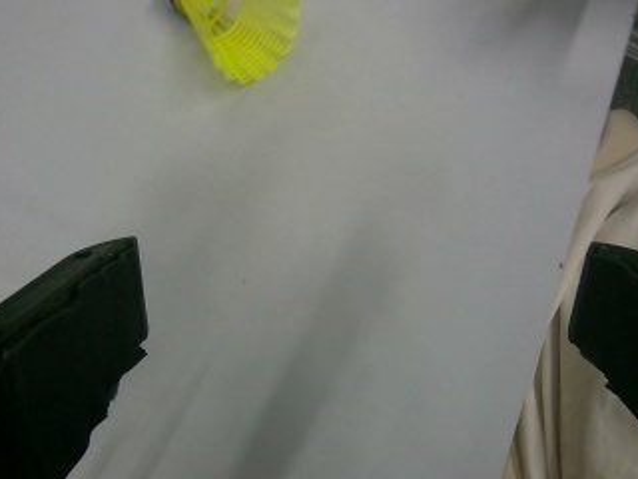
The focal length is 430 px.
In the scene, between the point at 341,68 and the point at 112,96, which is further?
the point at 341,68

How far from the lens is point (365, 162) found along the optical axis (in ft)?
0.793

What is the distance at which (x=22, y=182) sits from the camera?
217 mm

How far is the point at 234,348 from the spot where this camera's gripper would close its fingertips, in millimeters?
112

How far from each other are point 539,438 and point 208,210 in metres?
0.217

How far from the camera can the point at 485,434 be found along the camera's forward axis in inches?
8.09

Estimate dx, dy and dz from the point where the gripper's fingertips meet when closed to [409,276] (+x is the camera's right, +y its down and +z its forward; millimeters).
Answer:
(38, 12, 111)

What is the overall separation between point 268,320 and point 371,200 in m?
0.084

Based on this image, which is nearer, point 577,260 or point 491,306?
point 491,306

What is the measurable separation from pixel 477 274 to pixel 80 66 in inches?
9.71

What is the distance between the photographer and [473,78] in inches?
10.55

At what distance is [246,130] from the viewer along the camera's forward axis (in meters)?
0.240

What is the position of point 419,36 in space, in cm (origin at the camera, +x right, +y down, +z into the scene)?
(6.4, -12.8, 27.4)

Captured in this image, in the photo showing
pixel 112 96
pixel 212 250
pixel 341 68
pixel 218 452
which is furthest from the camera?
pixel 341 68

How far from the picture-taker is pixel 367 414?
0.202 meters

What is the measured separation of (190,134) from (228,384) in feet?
0.434

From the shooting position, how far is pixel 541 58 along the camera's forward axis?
0.279 metres

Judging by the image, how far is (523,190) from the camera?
0.813 ft

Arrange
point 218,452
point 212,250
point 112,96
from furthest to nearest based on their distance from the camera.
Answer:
point 112,96 → point 212,250 → point 218,452

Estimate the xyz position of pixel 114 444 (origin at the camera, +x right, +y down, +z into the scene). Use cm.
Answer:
(-8.9, 8.9, 18.6)

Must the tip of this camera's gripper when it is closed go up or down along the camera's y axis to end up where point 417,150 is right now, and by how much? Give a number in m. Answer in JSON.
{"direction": "up", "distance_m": 0.058}

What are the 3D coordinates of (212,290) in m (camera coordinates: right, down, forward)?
(-0.052, 0.025, 0.211)

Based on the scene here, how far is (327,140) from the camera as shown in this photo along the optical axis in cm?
24.4

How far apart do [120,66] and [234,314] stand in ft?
0.511

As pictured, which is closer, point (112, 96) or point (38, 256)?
point (38, 256)

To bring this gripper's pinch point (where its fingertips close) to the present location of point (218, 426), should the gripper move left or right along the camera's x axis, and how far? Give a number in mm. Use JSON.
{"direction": "left", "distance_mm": 54}

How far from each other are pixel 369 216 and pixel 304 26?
12.9cm
